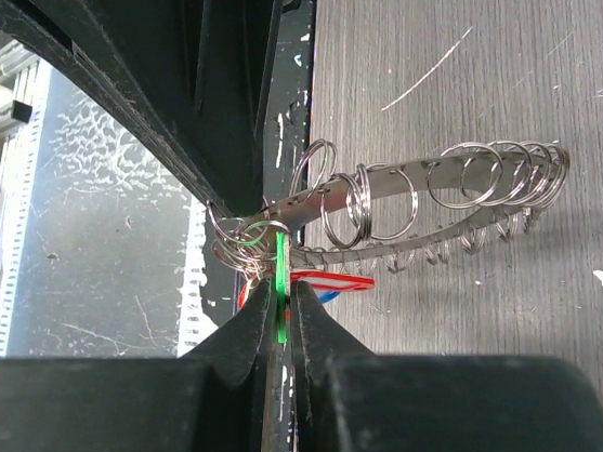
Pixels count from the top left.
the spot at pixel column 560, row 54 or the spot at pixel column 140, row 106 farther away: spot at pixel column 560, row 54
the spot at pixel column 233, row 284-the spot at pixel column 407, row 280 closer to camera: spot at pixel column 407, row 280
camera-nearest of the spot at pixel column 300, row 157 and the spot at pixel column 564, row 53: spot at pixel column 564, row 53
